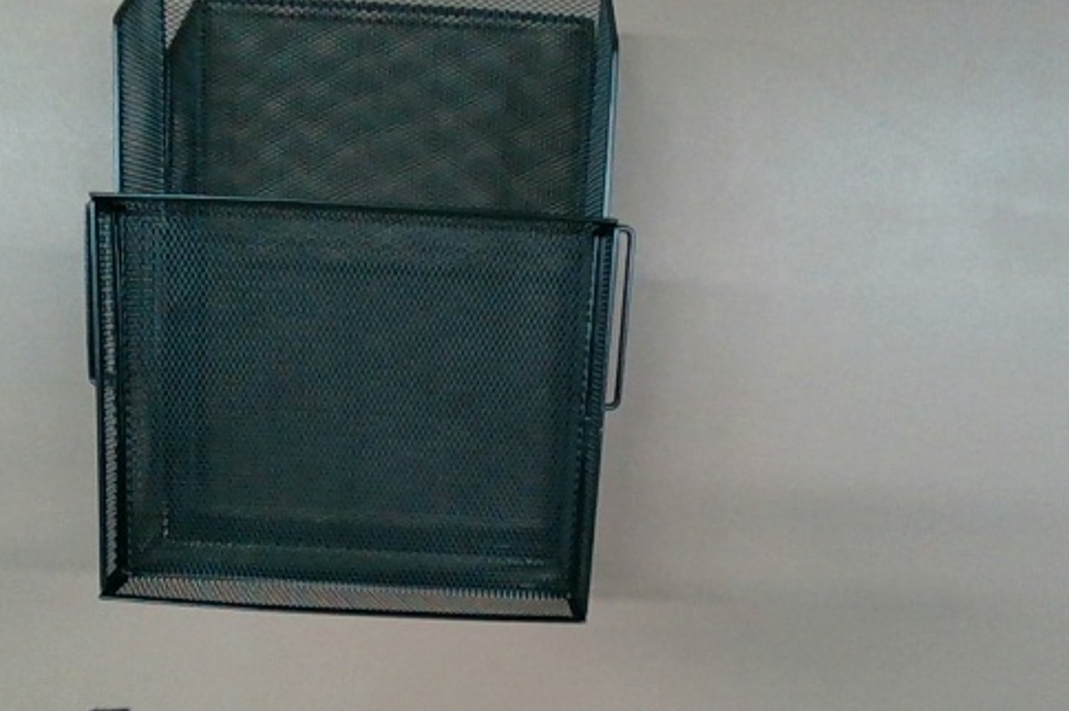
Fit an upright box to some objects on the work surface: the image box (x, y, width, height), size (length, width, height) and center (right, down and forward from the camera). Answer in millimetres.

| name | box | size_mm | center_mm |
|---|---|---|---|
| black mesh metal basket | [88, 194, 544, 424] | [258, 208, 143] | [-95, 27, 484] |

